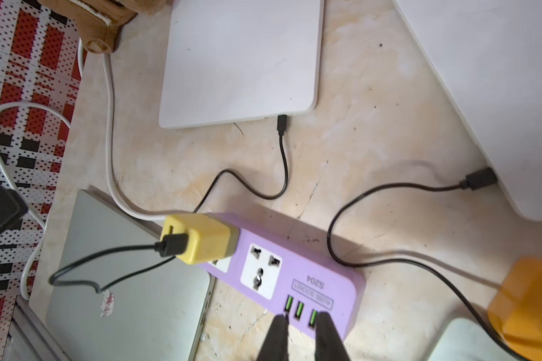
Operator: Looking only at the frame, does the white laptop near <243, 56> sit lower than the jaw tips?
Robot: No.
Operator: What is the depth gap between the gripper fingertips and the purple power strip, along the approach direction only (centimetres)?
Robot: I'd say 9 centimetres.
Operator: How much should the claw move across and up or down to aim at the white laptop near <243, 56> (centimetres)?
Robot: Needs 6 centimetres to the left and 10 centimetres up to point at the white laptop near <243, 56>.
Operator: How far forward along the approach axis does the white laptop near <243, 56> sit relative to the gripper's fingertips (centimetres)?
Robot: I'd say 22 centimetres.
